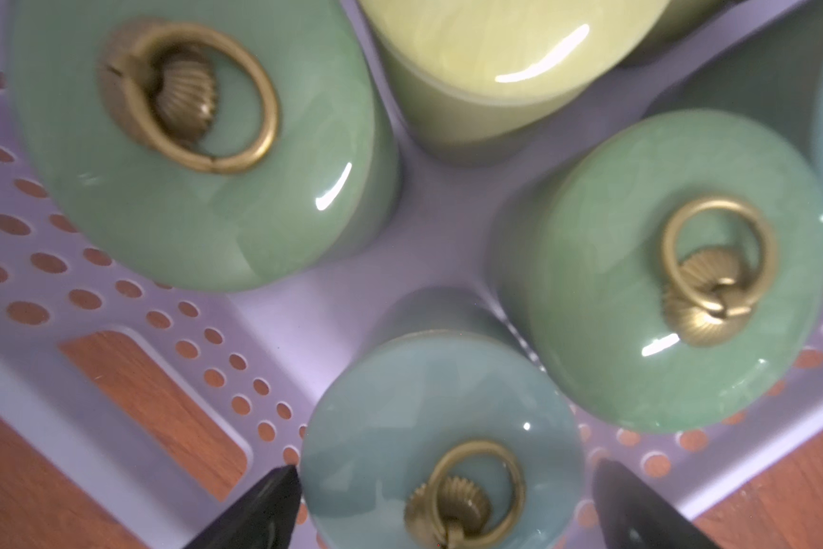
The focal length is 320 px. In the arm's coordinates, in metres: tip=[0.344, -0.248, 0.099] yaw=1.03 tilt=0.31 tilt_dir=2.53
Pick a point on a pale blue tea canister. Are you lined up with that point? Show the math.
Pale blue tea canister: at (440, 410)
Going straight down, the gripper lands at: (449, 474)
Gap right in the picture ≈ -0.002 m
Gap up in the picture ≈ 0.023 m
Picture right, in the arm's axes = (cos(yaw), sin(yaw)) = (cos(1.03), sin(1.03)) = (0.515, 0.857)
Picture up, in the arm's axes = (-sin(yaw), cos(yaw)) = (-0.857, 0.515)
Move = gap right × picture right + gap up × picture up = -0.002 × (0.515, 0.857) + 0.023 × (-0.857, 0.515) = (-0.021, 0.010) m
New position = tip + move = (0.344, -0.248) + (-0.021, 0.010) = (0.323, -0.238) m
Distance to move = √((-0.021)² + 0.010²) = 0.023 m
Lined up (within 0.02 m)? 0.023 ≥ 0.02, so no
